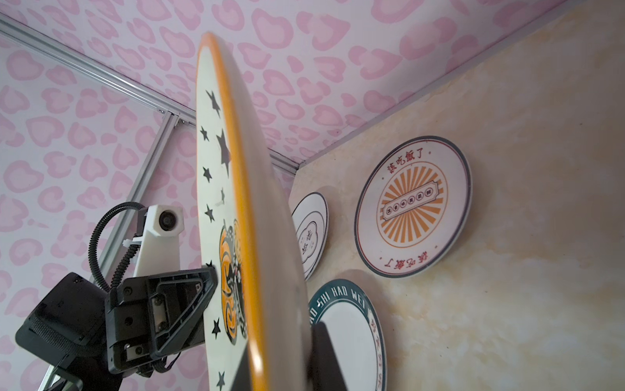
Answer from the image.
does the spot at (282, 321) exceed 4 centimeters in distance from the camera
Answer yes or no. yes
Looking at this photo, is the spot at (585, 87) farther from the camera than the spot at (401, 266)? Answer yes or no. no
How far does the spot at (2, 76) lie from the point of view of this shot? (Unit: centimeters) ~54.3 centimeters
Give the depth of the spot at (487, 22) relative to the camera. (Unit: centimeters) ~34.6 centimeters
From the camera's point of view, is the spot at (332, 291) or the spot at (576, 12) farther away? the spot at (332, 291)
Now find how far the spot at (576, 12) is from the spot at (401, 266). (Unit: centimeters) ~28.8 centimeters
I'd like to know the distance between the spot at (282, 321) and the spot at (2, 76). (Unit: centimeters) ~92.5 centimeters
